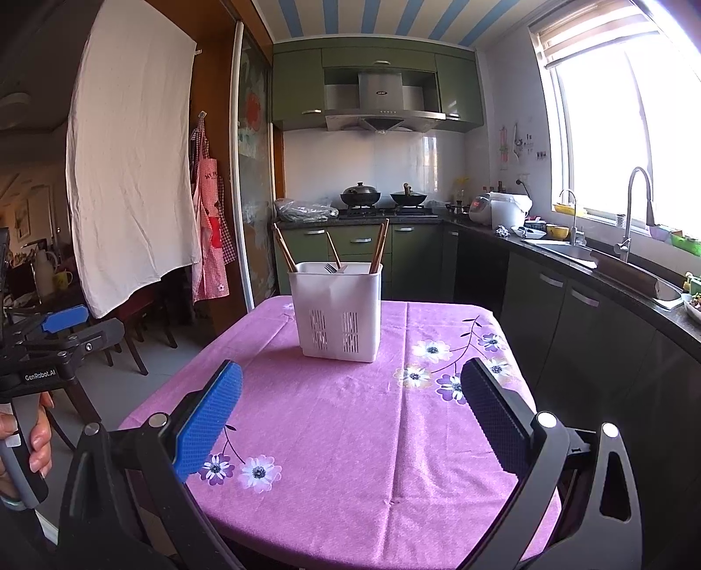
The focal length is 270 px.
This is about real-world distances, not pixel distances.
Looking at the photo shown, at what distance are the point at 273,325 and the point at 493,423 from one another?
0.566 meters

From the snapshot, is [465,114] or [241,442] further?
[465,114]

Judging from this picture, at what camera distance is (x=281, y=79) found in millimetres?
1647

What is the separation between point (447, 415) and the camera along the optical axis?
32.0cm

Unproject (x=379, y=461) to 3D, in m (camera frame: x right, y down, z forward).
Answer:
(0.036, 0.197, 0.262)

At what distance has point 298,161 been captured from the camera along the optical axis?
7.376 ft

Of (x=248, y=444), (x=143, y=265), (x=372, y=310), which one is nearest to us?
(x=248, y=444)

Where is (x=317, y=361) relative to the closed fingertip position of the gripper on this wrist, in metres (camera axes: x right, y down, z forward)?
(-0.055, 0.089, 0.332)

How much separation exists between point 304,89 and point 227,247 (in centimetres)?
143.1

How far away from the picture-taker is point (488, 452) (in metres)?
0.249

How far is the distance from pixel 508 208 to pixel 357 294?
1296 millimetres

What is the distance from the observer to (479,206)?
1531mm

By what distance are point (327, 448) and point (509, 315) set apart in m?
1.133

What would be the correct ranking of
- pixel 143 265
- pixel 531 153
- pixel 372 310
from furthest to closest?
pixel 531 153
pixel 143 265
pixel 372 310

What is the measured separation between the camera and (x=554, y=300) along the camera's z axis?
0.774m

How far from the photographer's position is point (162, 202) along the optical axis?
1054 millimetres

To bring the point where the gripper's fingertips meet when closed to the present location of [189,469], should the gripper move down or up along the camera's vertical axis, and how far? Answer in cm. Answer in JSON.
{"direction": "down", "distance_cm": 2.1}

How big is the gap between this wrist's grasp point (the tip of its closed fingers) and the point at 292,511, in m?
0.209

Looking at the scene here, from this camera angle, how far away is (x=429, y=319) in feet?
1.923

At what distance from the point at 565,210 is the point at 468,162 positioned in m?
1.278

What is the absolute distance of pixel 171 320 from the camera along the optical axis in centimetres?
214.6

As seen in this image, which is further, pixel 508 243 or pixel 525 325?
pixel 508 243

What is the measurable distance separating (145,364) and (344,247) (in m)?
1.769

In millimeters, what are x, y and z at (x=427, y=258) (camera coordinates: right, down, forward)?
(606, -239, 2005)

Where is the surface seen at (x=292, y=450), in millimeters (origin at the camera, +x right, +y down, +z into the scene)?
(-67, 195, 280)

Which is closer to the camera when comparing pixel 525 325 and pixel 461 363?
pixel 461 363

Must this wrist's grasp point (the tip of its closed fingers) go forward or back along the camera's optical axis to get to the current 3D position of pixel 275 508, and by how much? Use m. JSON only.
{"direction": "forward", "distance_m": 0.073}
